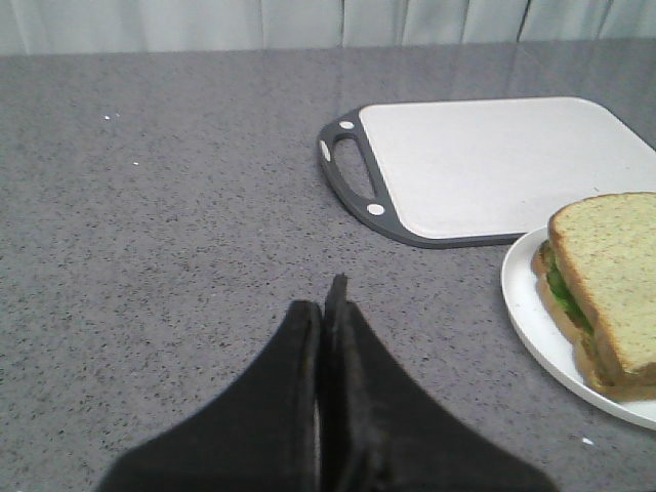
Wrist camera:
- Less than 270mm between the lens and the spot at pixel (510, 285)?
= no
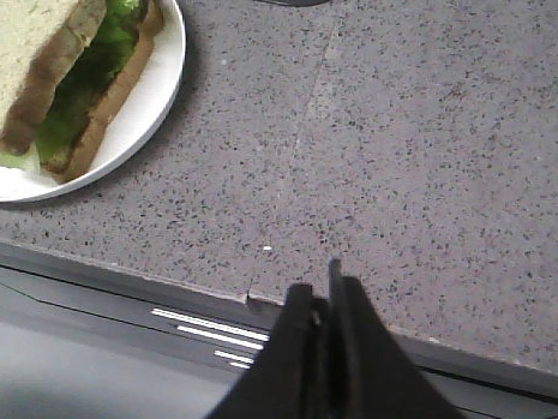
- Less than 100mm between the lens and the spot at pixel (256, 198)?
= no
